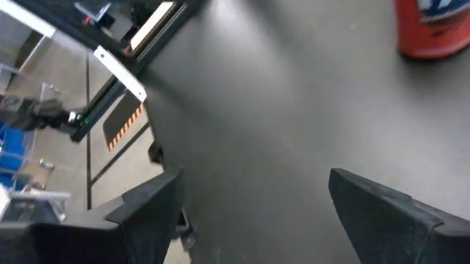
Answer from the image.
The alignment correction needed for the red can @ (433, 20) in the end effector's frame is 159 millimeters right and 76 millimeters up.
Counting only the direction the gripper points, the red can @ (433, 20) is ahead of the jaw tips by 129 millimeters.
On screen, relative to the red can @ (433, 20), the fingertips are lower.
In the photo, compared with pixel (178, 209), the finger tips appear higher.
